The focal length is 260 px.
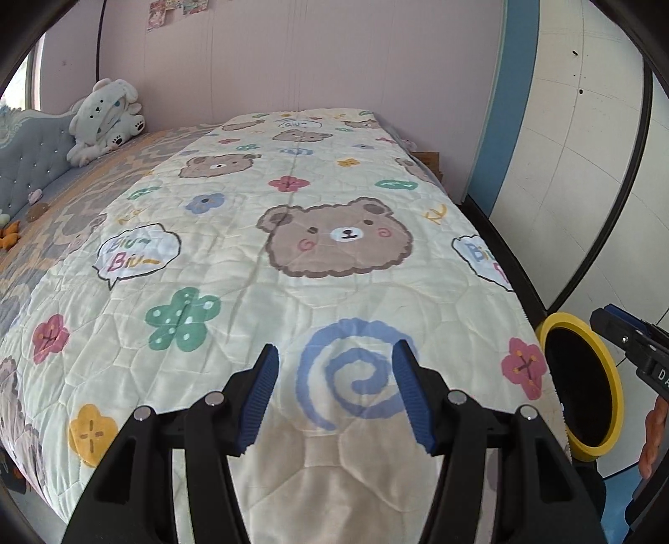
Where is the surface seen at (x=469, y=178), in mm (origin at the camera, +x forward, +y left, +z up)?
(1545, -967, 763)

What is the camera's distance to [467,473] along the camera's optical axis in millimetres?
43

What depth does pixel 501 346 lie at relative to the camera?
0.244 meters

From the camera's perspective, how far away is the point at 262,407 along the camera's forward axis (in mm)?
89

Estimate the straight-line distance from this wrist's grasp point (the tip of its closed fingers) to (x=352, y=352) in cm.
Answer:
10.4

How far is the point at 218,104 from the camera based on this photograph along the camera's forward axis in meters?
1.258

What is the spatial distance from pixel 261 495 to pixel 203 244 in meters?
0.323

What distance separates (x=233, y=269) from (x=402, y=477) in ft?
0.930

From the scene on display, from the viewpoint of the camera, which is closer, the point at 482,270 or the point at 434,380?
the point at 434,380

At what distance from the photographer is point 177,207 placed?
1.358 ft

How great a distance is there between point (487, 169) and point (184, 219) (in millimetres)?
1657

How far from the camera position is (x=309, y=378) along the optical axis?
0.208m

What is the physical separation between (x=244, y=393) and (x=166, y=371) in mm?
175

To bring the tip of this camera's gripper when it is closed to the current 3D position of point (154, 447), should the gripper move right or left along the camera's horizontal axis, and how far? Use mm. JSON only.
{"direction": "left", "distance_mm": 53}

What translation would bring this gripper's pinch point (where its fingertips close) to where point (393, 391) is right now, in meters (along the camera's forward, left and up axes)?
(0.068, -0.049, -0.055)

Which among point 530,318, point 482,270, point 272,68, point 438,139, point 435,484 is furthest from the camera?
point 438,139

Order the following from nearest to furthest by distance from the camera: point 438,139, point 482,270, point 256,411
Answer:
point 256,411, point 482,270, point 438,139

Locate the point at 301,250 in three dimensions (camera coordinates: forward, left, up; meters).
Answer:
(0.334, 0.044, 0.045)

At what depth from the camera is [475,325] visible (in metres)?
0.261

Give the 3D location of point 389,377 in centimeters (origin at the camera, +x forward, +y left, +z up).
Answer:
(21.0, -4.8, -8.1)

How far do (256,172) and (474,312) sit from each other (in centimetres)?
53.9

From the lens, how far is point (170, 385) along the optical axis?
0.182m

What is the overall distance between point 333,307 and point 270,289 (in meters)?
0.075

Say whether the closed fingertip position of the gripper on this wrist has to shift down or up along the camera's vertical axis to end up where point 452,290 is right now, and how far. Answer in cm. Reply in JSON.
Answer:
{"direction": "up", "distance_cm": 2.7}

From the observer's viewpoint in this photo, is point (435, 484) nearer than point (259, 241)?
Yes

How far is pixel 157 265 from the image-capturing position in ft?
0.977
